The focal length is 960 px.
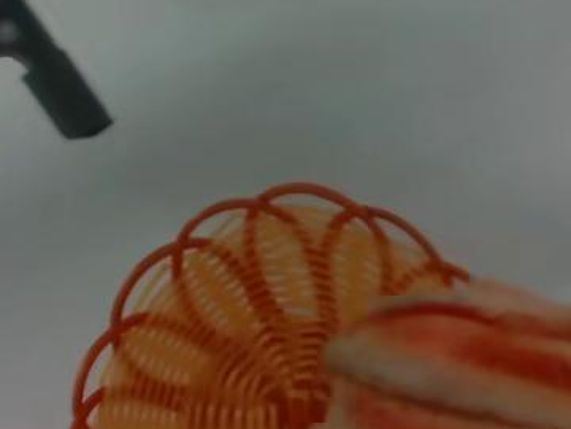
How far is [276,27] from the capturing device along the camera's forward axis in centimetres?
36.5

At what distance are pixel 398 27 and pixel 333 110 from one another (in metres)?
0.042

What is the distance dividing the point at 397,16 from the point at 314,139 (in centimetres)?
6.0

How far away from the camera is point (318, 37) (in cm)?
36.4

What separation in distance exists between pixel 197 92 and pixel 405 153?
79 mm

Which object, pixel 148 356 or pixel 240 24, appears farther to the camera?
pixel 240 24

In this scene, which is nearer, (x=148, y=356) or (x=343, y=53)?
(x=148, y=356)

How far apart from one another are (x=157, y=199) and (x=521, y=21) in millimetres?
150

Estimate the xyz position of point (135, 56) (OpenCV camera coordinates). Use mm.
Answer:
(-57, -60, 361)

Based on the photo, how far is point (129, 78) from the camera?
358mm

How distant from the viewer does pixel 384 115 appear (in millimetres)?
351

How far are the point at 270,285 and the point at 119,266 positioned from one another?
0.181 feet

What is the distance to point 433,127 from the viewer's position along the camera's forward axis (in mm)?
349

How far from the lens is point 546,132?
1.141ft

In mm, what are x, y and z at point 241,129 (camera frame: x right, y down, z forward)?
(-16, -31, 349)

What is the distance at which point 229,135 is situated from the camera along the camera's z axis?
0.348 meters

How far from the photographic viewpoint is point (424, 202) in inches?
13.31

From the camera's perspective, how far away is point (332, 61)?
360 mm

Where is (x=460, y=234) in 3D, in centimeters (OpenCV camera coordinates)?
(6.0, 0.7, 33.4)
